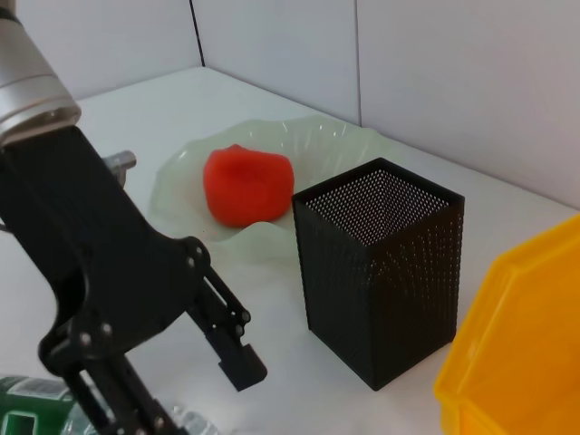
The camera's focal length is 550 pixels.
Question: depth of the black pen holder at column 381, row 263
Answer: 28.7 centimeters

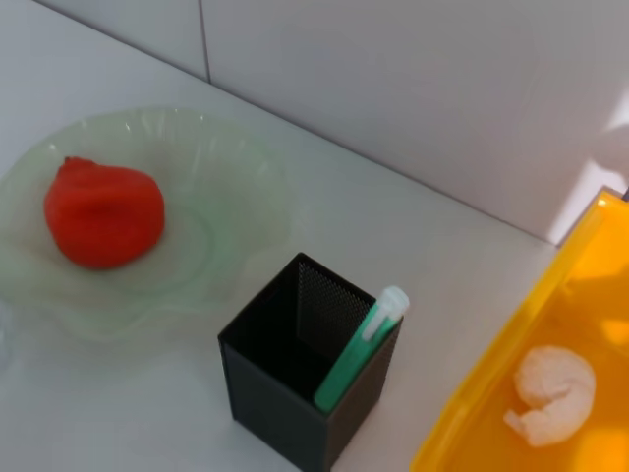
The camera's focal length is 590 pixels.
Question: depth of the paper ball at column 550, row 388
Answer: 36.7 centimeters

